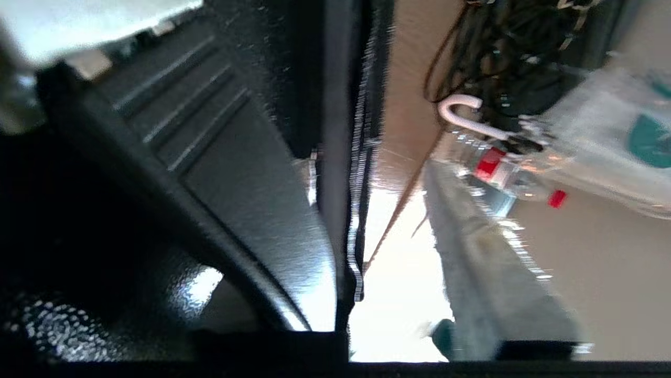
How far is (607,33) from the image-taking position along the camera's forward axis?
53.2cm

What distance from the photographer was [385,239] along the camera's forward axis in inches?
22.59

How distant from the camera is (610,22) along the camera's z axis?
0.52 meters

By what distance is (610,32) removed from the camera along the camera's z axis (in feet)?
1.75

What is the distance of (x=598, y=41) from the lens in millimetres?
536
